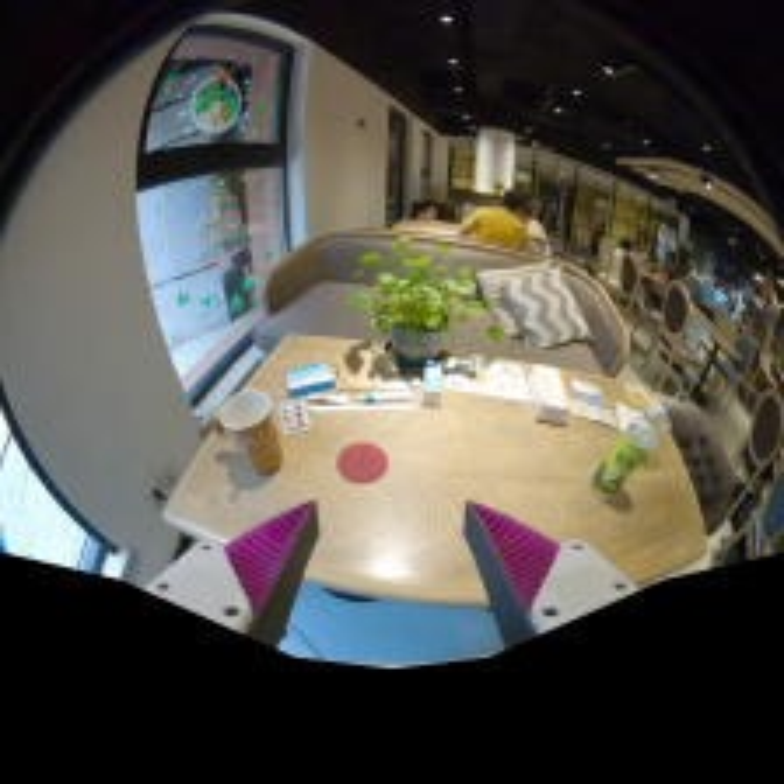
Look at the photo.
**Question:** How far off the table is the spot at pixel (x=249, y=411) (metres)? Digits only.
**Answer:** 0.09

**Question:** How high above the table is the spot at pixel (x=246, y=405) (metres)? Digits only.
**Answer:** 0.10

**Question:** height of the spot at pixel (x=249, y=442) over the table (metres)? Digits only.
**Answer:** 0.10

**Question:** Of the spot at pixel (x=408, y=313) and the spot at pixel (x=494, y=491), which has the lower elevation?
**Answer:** spot at pixel (x=494, y=491)

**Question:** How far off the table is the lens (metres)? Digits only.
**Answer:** 0.44

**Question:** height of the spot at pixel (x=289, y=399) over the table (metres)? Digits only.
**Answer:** 0.00

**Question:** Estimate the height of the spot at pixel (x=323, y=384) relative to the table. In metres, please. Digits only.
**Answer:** 0.02

